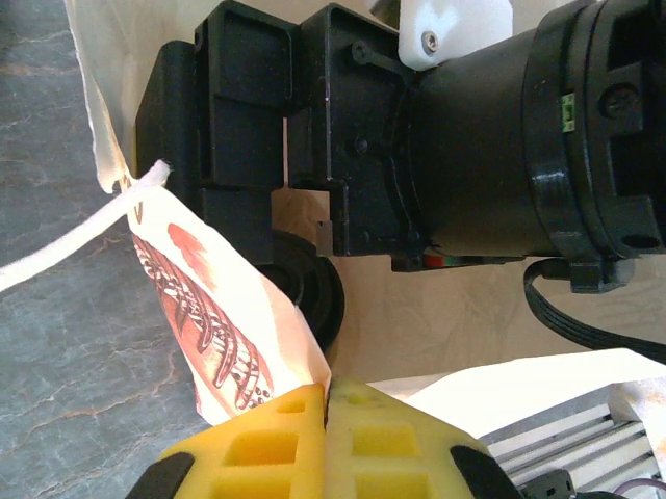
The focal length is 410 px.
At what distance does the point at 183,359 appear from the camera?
0.337m

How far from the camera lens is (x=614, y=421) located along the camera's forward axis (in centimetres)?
60.0

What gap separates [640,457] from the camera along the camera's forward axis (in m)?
0.588

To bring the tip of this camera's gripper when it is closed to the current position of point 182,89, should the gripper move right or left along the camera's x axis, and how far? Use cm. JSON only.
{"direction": "left", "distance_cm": 4.0}

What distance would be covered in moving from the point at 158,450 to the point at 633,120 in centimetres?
34.8

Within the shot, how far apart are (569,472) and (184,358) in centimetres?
50.3

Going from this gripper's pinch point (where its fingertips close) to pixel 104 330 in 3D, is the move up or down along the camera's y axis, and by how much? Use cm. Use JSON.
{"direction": "down", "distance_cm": 2.7}

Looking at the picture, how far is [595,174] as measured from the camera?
0.076 m

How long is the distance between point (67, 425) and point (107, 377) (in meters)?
0.039

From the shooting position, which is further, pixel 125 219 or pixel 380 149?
pixel 125 219

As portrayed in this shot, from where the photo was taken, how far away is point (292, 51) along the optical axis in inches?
4.25

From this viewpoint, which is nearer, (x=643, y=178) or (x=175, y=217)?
(x=643, y=178)

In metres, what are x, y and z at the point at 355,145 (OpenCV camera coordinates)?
(0.007, -0.027, 0.103)

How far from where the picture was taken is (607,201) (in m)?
0.076

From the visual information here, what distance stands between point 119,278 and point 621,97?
1.129 ft

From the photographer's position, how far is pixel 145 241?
12.9 centimetres

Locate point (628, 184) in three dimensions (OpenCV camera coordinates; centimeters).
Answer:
(5.5, -1.2, 7.4)

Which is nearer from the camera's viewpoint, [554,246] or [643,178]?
[643,178]

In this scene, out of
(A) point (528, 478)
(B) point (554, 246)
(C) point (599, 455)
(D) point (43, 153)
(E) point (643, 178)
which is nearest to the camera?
(E) point (643, 178)

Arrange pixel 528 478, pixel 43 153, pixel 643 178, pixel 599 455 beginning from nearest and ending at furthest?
pixel 643 178 → pixel 43 153 → pixel 528 478 → pixel 599 455

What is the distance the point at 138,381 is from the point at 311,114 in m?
0.291

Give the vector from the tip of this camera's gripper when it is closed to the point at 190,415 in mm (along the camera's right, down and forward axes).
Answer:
(-111, 98, 233)

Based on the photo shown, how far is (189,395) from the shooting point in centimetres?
33.1

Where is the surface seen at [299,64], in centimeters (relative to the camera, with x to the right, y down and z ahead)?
(-0.7, -4.8, 10.6)

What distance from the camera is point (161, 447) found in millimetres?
311

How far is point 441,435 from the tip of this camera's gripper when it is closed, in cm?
3.3

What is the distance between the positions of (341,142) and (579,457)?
24.48 inches
